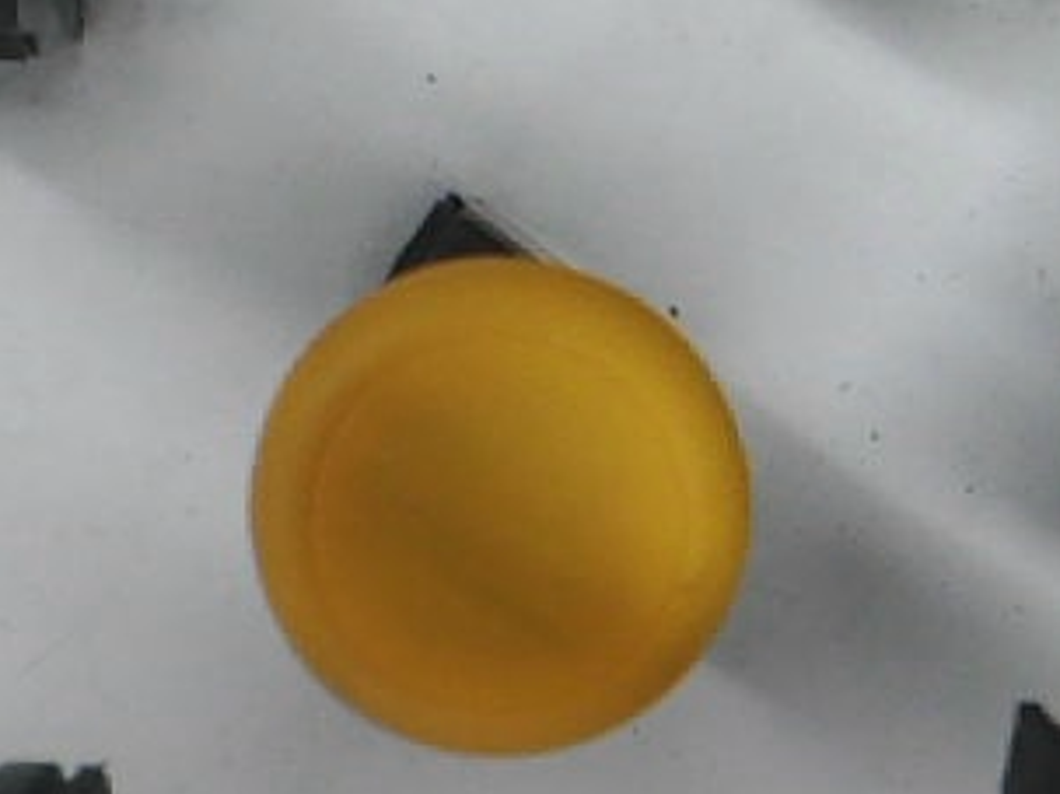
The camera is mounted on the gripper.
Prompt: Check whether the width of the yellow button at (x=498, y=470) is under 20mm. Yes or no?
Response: No.

